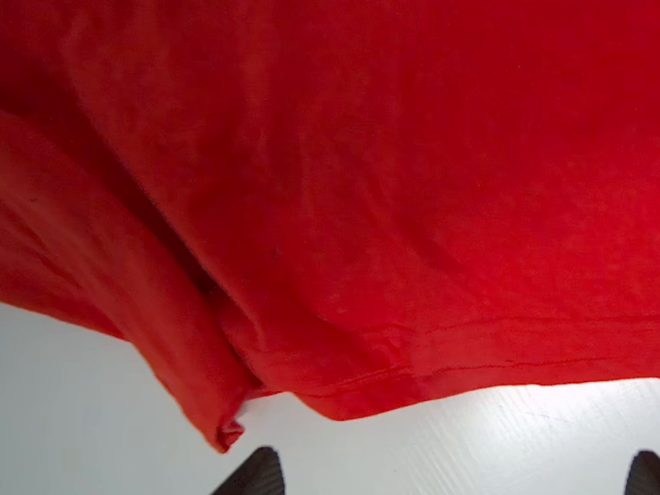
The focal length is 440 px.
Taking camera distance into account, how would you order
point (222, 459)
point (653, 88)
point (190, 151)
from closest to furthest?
1. point (653, 88)
2. point (190, 151)
3. point (222, 459)

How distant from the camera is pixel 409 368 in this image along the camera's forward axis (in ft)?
0.696

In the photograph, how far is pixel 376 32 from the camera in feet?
0.615

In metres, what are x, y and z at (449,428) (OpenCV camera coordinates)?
(0.061, 0.087, 0.220)

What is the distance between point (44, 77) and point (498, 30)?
218 millimetres

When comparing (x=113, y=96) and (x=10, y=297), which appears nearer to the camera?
(x=113, y=96)

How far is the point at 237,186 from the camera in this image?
0.228 metres

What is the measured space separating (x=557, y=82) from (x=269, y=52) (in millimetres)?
127

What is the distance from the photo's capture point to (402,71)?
0.614 ft

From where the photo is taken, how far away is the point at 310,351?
22.3 centimetres

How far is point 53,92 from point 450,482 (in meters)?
0.269

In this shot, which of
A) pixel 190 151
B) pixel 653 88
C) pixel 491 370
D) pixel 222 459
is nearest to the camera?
pixel 653 88

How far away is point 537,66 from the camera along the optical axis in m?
0.165

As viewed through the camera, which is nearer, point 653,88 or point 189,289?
point 653,88

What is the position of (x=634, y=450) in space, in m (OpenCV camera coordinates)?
(0.146, 0.093, 0.186)

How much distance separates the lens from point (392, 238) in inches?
7.83

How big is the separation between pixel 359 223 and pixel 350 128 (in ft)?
0.133

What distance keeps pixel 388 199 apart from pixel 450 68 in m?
0.060

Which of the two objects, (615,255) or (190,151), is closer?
(615,255)

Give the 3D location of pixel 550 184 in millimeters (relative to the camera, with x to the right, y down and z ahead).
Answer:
(92, -25, 167)

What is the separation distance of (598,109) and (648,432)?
0.145 m

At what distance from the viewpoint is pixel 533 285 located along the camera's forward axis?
6.98 inches

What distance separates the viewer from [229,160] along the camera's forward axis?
226 mm
